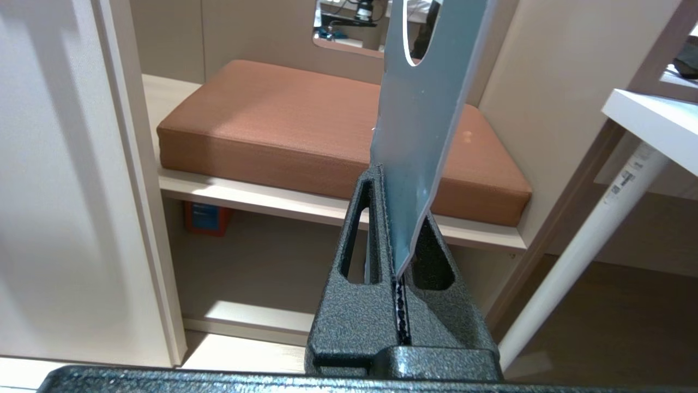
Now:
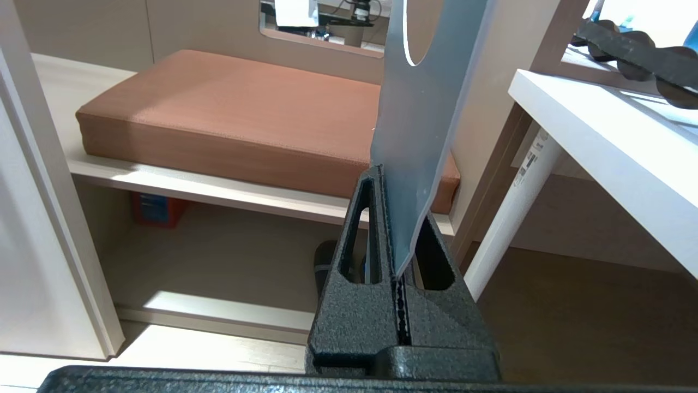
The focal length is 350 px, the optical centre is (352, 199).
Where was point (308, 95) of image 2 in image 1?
[368, 106]
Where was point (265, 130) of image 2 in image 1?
[340, 144]
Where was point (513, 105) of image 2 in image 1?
[605, 123]
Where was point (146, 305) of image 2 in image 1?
[207, 315]
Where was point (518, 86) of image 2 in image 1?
[616, 105]
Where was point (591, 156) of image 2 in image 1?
out of view
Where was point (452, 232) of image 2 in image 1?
[524, 245]
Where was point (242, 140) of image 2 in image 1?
[321, 154]
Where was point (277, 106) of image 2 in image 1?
[344, 118]
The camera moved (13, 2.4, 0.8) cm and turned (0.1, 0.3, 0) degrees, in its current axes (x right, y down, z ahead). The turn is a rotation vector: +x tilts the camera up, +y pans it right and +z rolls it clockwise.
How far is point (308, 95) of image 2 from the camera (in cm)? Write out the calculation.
Match in image 1: (368, 106)
Lens distortion: small
Without the rotation = (368, 106) rotated by (-0.1, -0.3, 0) degrees = (366, 107)
Parallax in x = 366 - 308 = 58 px
Pixels from centre = 366 - 352 = 14 px
Depth = (focal length · move right - pixels from centre · move ahead) / parallax = (350 · 13 - 14 · 0.8) / 58 = (4550 - 11.2) / 58 = 4538.8 / 58 = 78.3 cm
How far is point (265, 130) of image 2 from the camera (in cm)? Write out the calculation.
Match in image 1: (340, 144)
Lens distortion: small
Without the rotation = (340, 144) rotated by (-0.1, -0.3, 0) degrees = (338, 145)
Parallax in x = 338 - 265 = 73 px
Pixels from centre = 338 - 352 = -14 px
Depth = (focal length · move right - pixels from centre · move ahead) / parallax = (350 · 13 - (-14) · 0.8) / 73 = (4550 - (-11.2)) / 73 = 4561.2 / 73 = 62.5 cm
